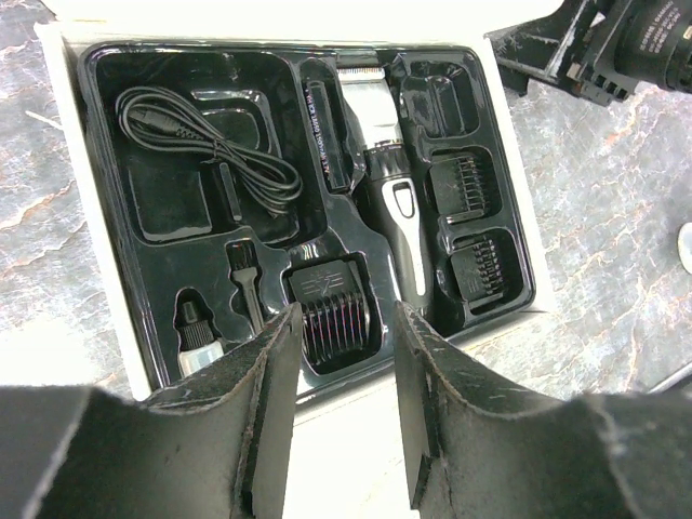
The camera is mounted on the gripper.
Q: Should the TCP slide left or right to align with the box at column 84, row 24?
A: left
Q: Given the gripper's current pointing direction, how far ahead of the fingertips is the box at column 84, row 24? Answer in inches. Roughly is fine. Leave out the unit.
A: 5
